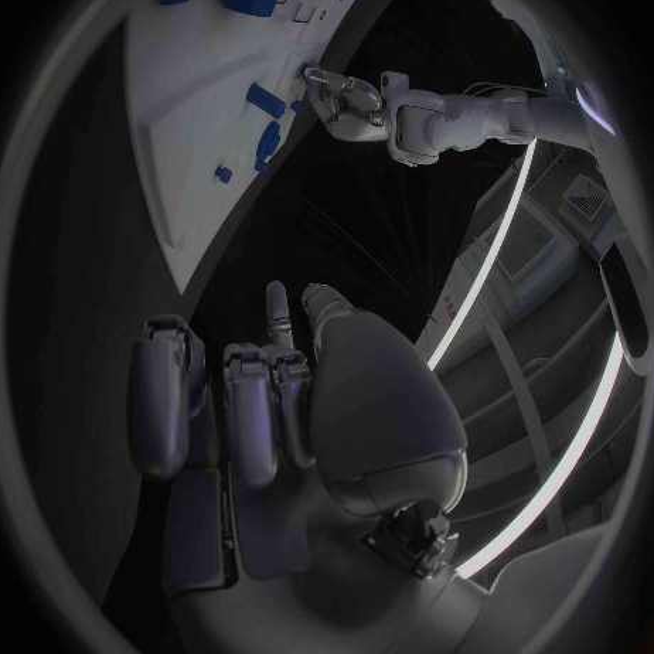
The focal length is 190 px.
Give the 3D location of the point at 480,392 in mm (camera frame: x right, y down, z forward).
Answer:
(1889, 651, 1863)

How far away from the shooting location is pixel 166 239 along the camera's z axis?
0.401 ft

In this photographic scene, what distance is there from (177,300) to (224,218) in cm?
12.4

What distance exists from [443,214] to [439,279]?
0.35 metres

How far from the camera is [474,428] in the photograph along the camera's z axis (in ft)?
5.85

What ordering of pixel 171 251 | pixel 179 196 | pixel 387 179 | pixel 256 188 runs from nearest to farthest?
pixel 179 196 < pixel 171 251 < pixel 256 188 < pixel 387 179

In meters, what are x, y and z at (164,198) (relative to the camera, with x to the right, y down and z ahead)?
(-0.109, -0.069, 0.090)

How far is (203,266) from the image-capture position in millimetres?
276

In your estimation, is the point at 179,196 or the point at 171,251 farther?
the point at 171,251

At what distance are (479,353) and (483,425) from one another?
741mm

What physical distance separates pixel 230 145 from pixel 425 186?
0.99 m

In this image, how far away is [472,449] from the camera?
1720 mm

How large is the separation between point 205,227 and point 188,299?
0.387ft

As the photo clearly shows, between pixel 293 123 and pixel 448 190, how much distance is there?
96.2cm

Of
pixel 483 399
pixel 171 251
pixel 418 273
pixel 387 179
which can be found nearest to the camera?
pixel 171 251

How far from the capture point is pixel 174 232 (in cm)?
12.1

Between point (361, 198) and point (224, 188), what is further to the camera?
point (361, 198)

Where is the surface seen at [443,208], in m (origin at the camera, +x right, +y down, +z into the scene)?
(0.678, -0.546, 0.909)

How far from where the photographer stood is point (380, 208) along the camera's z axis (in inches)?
31.14

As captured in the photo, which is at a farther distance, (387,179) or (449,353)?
(449,353)

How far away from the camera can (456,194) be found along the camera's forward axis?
0.90 metres

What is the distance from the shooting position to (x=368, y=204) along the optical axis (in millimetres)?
768

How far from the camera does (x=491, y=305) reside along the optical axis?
1.85 metres
